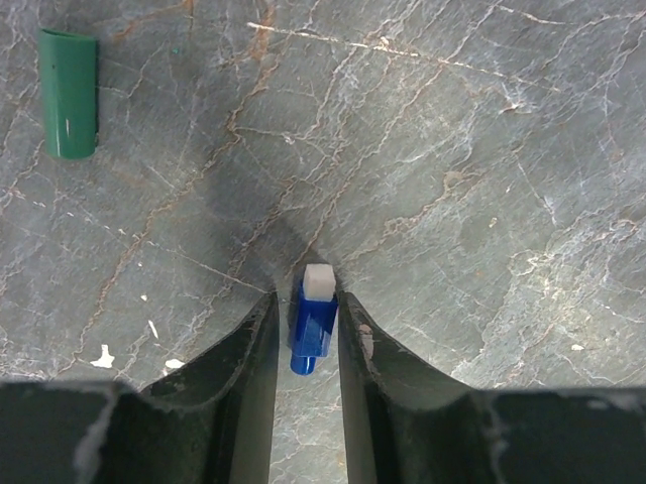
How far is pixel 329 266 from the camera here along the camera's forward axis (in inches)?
5.70

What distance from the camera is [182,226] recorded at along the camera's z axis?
13.5cm

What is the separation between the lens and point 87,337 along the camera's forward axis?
0.148 metres

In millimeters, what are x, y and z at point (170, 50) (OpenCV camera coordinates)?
(-40, -50, 112)

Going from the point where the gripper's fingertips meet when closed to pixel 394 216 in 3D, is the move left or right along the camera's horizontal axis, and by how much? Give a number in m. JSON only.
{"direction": "right", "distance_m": 0.028}

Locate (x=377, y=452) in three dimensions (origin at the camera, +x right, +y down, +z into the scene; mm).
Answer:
(7, 29, 60)

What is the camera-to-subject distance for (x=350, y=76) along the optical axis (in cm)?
12.1

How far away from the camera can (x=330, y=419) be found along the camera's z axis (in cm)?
18.1

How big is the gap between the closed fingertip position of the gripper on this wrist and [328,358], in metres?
0.031

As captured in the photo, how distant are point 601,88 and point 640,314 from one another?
0.317ft

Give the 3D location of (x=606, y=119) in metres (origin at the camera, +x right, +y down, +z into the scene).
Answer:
(0.087, -0.038, 0.136)

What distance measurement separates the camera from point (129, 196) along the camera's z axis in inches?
5.04

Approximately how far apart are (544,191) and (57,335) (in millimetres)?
171

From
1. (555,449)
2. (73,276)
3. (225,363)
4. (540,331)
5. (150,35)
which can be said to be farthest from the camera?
(540,331)

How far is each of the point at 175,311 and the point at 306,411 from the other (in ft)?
0.227

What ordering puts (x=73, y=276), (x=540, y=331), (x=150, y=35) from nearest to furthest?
1. (x=150, y=35)
2. (x=73, y=276)
3. (x=540, y=331)

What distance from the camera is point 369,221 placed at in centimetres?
14.1

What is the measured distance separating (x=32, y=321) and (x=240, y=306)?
0.069 metres

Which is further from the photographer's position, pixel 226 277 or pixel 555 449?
pixel 226 277

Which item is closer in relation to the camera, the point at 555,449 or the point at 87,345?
the point at 555,449

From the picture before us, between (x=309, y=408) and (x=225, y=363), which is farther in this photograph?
(x=309, y=408)

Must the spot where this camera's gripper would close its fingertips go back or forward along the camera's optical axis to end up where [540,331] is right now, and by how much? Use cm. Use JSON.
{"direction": "forward", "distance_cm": 2.3}

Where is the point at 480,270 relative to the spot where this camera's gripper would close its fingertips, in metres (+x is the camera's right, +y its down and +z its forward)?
(0.061, -0.009, 0.006)

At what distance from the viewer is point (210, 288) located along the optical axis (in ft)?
0.478

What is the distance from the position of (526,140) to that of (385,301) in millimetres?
70

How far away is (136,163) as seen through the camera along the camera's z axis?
12.4 centimetres

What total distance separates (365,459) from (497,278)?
0.104m
